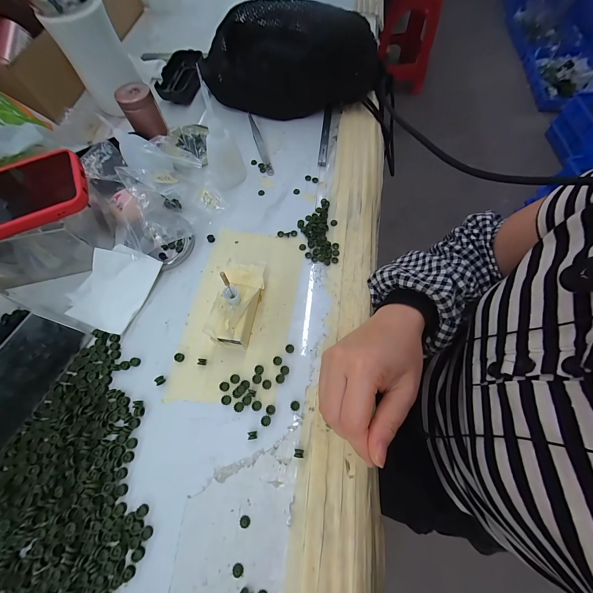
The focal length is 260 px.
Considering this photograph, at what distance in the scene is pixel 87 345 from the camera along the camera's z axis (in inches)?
10.43

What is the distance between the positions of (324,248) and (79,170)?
0.261 meters

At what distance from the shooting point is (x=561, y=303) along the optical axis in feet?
0.616

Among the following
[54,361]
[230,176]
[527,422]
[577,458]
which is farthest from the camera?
[230,176]

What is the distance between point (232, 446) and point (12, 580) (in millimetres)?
179

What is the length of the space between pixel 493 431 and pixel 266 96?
18.99 inches

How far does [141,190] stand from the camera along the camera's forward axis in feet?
0.940

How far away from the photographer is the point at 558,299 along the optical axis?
0.625ft

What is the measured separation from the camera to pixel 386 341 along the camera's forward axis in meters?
0.207

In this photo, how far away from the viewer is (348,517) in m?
0.205

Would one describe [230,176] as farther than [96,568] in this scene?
Yes

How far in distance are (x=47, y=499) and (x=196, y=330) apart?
0.565 feet

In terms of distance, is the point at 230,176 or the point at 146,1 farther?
the point at 146,1

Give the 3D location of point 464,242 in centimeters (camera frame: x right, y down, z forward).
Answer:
(20.4, -6.6, 31.3)

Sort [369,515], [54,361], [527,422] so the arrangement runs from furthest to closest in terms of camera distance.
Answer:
[54,361] > [369,515] > [527,422]

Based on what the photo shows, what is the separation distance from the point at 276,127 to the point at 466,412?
0.437 metres

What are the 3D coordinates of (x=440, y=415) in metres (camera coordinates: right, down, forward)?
(0.176, 0.145, 0.316)

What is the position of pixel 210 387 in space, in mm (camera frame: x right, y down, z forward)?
(-83, 88, 250)

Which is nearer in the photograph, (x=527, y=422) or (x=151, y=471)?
(x=527, y=422)

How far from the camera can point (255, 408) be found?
9.45 inches

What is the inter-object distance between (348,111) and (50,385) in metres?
0.510

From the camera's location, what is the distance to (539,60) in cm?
167.0

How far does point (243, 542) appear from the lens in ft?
0.673
